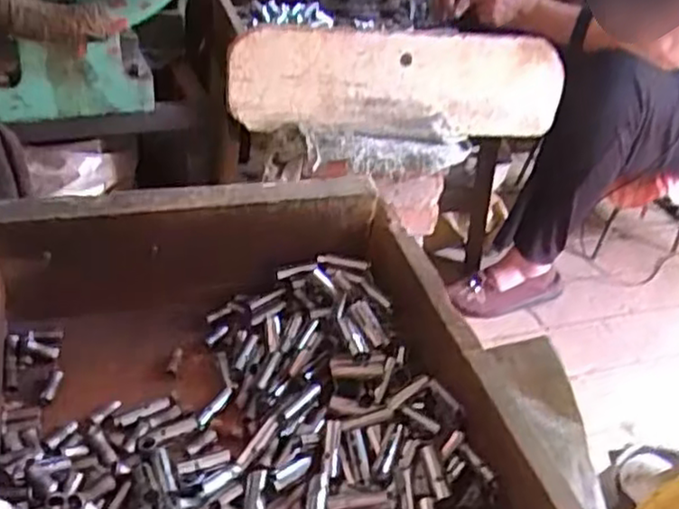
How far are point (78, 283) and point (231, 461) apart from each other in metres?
0.193

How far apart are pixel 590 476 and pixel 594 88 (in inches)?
29.75

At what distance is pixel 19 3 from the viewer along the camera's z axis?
0.834 meters

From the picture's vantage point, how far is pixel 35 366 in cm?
52.3

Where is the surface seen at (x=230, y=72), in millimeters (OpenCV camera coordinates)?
(-149, -249, 958)

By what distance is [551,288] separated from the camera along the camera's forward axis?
1348 millimetres

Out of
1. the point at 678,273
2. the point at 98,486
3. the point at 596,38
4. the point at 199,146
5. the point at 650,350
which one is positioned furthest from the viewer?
the point at 678,273

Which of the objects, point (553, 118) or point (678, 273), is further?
point (678, 273)

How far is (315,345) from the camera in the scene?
1.732 feet

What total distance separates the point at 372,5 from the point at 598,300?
0.751m

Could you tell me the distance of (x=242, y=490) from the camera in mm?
456

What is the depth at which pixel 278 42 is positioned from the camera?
926mm

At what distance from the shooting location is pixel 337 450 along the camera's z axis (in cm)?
47.5

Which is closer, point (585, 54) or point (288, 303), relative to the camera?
point (288, 303)

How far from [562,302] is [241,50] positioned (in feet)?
2.565

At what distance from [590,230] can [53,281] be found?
1.233 meters

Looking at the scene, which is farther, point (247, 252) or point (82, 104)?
point (82, 104)

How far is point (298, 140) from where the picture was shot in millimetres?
991

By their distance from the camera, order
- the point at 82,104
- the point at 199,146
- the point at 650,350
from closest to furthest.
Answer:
the point at 82,104
the point at 199,146
the point at 650,350

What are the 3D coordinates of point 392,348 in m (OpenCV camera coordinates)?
(0.039, 0.071, 0.528)

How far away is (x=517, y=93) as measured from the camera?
41.82 inches

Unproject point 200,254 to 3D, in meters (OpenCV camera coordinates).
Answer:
(-0.112, 0.000, 0.564)

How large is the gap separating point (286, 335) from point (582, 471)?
0.248 metres
